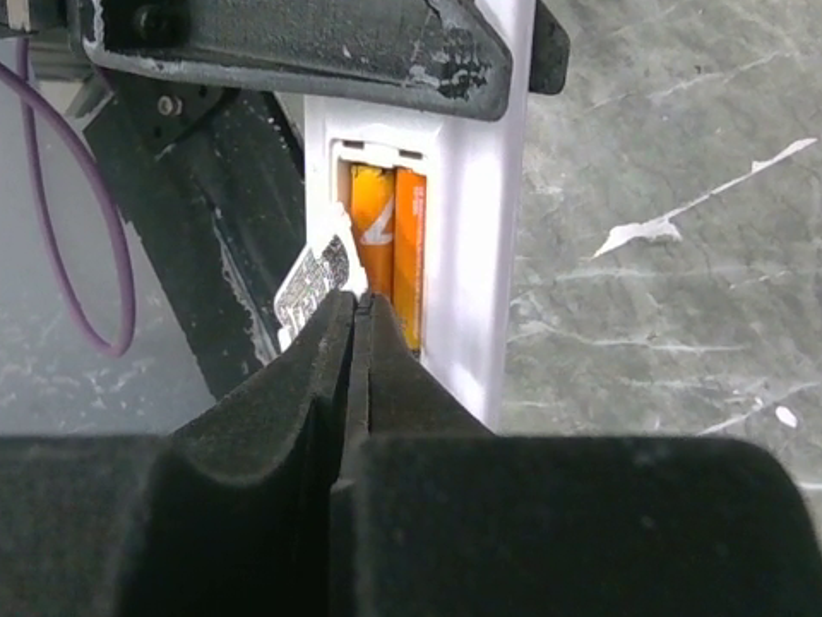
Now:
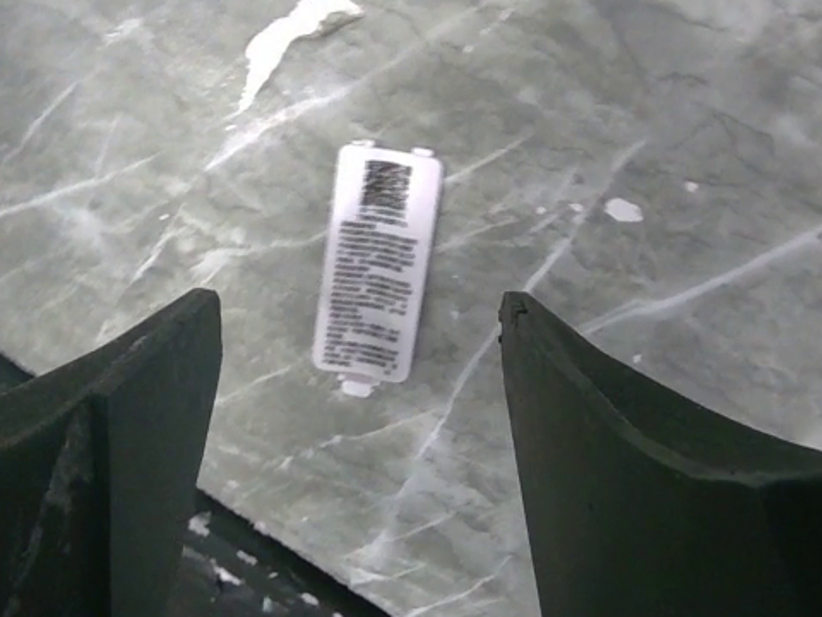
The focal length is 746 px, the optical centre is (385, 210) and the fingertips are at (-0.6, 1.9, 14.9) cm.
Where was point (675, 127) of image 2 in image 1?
out of view
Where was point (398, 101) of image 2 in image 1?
[680, 294]
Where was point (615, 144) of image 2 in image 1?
[797, 377]
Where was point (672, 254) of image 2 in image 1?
[805, 456]
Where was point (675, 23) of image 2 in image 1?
out of view
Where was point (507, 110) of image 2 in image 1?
[741, 328]
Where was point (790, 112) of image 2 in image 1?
out of view
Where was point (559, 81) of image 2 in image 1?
[778, 327]
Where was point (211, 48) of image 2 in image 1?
[590, 220]
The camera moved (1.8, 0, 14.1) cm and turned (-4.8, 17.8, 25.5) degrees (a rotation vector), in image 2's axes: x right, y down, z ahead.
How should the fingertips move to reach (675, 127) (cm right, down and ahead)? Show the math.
Same point in image 1: out of view, so can't triangulate
Depth by eye: about 16.2 cm
Right of the camera = (x - centre x) * depth / focal length = (675 - 385) * 16.2 / 746 = 6.3 cm
Down from the camera = (y - centre y) * depth / focal length = (127 - 210) * 16.2 / 746 = -1.8 cm
Offset = (right, down, depth) - fingertips = (6.3, -1.8, 16.2) - (-0.6, 1.9, 14.9) = (6.9, -3.7, 1.3) cm
Between the fingers? no
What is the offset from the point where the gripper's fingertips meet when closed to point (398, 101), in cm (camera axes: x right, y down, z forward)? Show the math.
Same point in image 1: (680, 294)
Lens distortion: small
Corrected for the turn = (680, 294) rotated by (4.8, -17.8, -25.5) degrees = (435, 152)
Shift in y = 152 - 101 = 51 px
Pixels from centre = 152 - 210 = -58 px
Depth = (focal length * move down - pixels from centre * move ahead) / shift = (746 * 0 - (-58) * 14.1) / 51 = (0 - (-817.8)) / 51 = 817.8 / 51 = 16.0 cm
Right of the camera = (x - centre x) * depth / focal length = (398 - 385) * 16.0 / 746 = 0.3 cm
Down from the camera = (y - centre y) * depth / focal length = (101 - 210) * 16.0 / 746 = -2.3 cm
Offset = (right, down, depth) - fingertips = (0.3, -2.3, 16.0) - (-0.6, 1.9, 14.9) = (0.9, -4.2, 1.1) cm
Between the fingers? no
